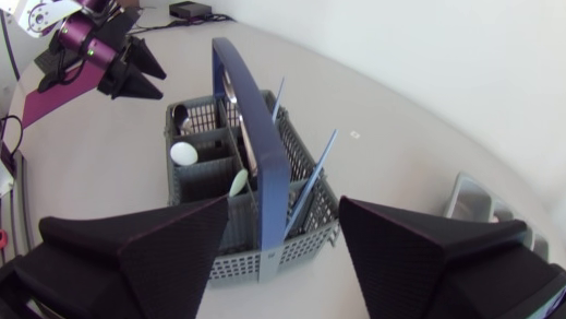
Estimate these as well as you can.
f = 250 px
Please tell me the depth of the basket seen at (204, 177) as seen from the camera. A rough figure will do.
26 cm
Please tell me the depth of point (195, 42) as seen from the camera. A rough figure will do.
76 cm
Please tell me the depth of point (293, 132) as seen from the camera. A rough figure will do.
29 cm
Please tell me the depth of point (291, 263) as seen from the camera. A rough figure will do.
29 cm
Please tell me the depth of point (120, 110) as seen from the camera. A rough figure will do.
47 cm
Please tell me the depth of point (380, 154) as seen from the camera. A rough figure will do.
45 cm
